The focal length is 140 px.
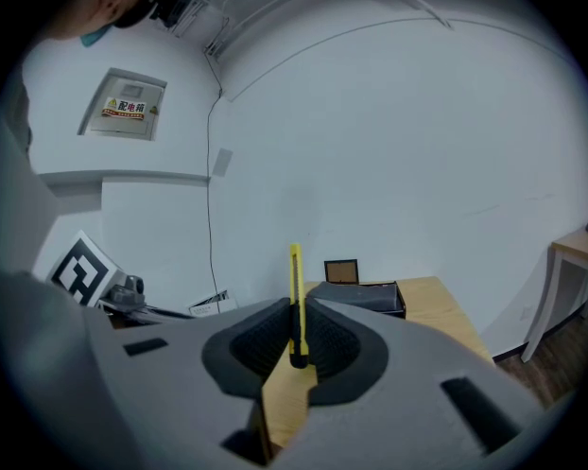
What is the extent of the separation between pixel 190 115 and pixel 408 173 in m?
1.359

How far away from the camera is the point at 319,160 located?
0.598 meters

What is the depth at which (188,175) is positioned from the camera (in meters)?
0.746

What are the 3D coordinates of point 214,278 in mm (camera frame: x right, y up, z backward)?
(-540, -297, -879)

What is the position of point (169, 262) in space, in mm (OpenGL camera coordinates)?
(-706, -161, -660)

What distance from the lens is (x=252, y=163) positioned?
794 mm

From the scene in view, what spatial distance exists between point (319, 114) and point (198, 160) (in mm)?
800

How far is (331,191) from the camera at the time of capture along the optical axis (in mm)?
595

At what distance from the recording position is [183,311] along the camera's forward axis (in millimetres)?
677

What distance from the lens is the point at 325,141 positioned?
57.0 centimetres

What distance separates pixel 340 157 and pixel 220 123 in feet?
3.299

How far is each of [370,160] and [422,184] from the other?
22.5cm

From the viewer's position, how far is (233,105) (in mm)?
841

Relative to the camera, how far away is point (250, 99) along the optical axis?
75.7 cm

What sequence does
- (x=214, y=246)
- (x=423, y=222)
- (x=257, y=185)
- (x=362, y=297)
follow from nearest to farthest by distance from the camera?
(x=362, y=297) → (x=423, y=222) → (x=257, y=185) → (x=214, y=246)

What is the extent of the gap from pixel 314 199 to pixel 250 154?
0.516 meters

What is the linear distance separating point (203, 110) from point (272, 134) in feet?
2.300

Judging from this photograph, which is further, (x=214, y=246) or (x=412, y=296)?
(x=214, y=246)

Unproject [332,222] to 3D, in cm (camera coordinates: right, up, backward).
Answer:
(16.9, 5.4, -61.4)

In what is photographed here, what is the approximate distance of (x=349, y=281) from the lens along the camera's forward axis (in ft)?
1.948

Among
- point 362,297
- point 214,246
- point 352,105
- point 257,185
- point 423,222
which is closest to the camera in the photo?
point 362,297

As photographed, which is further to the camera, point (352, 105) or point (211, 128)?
point (211, 128)

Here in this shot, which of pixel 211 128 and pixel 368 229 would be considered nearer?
pixel 368 229
